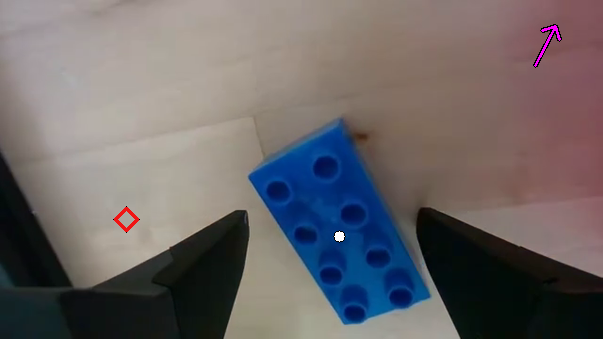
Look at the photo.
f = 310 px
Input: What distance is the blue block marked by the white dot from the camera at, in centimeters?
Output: ~9.7 cm
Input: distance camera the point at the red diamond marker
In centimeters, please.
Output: ~12.7 cm
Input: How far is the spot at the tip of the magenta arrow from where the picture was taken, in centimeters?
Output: ~8.4 cm
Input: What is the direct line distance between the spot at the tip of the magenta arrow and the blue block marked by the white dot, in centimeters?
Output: ~8.6 cm
